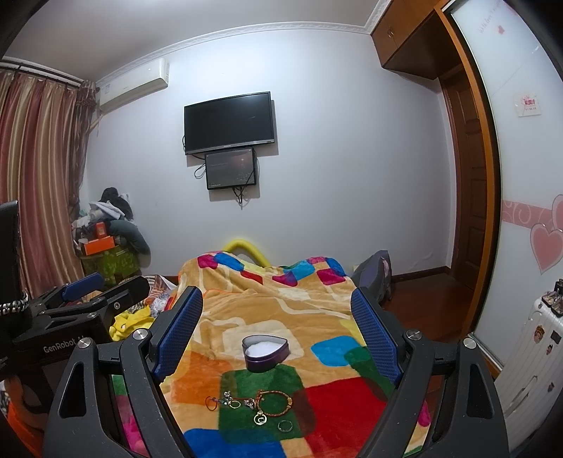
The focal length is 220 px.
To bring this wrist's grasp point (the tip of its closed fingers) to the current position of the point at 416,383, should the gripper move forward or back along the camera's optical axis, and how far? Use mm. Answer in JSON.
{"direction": "back", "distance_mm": 79}

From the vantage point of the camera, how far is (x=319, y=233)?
1.722 meters

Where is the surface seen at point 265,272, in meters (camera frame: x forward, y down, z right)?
(1.064, 0.195, -0.043)

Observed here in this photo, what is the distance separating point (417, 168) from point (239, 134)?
1.539 meters

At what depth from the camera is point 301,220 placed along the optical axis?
1707 millimetres

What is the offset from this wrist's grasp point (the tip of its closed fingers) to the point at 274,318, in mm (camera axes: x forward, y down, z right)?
(421, 191, 0)

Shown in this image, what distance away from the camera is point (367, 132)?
5.037 feet

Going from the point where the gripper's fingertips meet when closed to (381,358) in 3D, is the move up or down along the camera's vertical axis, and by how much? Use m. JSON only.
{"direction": "down", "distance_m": 0.021}

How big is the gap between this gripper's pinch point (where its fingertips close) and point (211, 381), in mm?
317

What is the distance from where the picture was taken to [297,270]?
3.331 feet

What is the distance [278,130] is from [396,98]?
1150mm

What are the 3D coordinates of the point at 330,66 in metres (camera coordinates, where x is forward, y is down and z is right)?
(1.423, -1.432, 0.482)

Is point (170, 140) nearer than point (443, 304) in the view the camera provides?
No

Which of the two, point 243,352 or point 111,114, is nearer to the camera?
point 243,352

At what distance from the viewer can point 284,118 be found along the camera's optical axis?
5.070 feet

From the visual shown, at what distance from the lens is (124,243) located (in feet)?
5.176

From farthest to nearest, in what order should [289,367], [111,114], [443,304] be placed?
[111,114], [443,304], [289,367]

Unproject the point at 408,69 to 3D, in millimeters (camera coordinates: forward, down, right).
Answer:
(1293, -1523, 1248)

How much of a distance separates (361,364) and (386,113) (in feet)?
6.204

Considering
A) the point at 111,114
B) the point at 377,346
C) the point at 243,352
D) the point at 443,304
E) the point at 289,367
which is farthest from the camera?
the point at 111,114

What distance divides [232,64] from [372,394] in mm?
2169

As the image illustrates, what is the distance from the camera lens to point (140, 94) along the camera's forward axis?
1.497m

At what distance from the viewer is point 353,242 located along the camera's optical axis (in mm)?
1728

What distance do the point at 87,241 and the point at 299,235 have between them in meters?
1.768

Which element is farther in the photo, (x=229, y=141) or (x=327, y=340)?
(x=229, y=141)

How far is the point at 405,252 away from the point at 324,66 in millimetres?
1801

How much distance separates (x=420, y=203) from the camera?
64.29 inches
